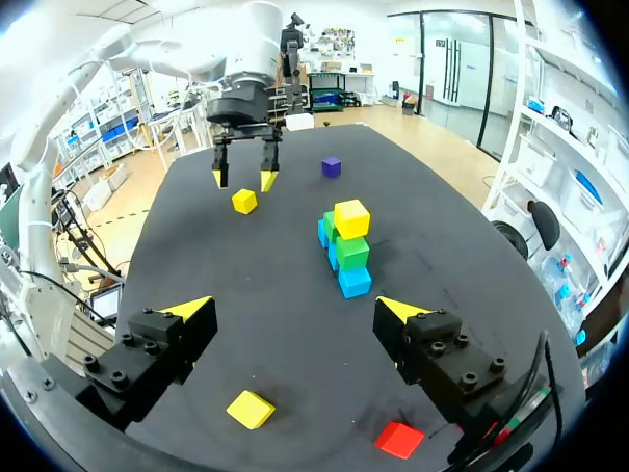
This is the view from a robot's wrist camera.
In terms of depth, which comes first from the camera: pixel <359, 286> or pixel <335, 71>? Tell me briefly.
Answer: It's pixel <359, 286>.
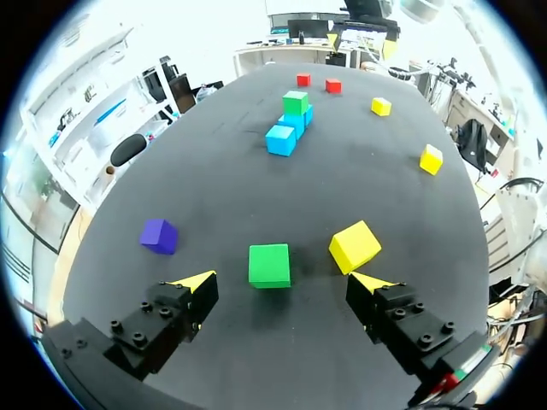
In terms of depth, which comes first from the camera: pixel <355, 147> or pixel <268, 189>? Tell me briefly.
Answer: It's pixel <268, 189>.
